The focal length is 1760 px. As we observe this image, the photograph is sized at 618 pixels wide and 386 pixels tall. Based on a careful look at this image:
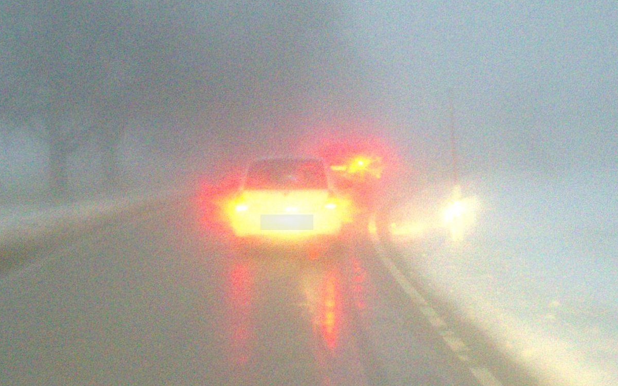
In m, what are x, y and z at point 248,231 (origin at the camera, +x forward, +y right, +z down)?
(23.96, -0.82, 0.53)

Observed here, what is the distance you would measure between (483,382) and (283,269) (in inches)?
486

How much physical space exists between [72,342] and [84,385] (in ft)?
7.99

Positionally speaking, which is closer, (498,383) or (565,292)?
(498,383)

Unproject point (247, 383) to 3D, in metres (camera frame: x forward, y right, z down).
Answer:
(11.35, -0.39, 1.22)

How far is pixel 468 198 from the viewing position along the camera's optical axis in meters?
24.0

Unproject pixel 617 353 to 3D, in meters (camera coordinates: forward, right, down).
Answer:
(12.25, 2.15, 1.11)

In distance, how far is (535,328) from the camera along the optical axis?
14.0 metres

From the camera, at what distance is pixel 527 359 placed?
1290cm

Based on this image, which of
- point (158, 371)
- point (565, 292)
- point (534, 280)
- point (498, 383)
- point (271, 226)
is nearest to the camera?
point (498, 383)

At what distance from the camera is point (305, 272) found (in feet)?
78.3

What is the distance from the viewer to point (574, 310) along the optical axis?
51.5 feet

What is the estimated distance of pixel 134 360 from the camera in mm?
12542

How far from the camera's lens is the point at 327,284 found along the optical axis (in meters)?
23.9

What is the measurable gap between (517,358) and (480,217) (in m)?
11.0

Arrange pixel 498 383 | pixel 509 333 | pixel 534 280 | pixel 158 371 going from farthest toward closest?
pixel 534 280 → pixel 509 333 → pixel 158 371 → pixel 498 383

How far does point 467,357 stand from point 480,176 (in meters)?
11.1

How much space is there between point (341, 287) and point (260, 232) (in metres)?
1.35

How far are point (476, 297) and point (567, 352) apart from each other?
17.4ft

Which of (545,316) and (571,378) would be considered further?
(545,316)

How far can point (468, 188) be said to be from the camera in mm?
24009

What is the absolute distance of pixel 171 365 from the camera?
1229 centimetres

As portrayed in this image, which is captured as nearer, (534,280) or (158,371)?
(158,371)
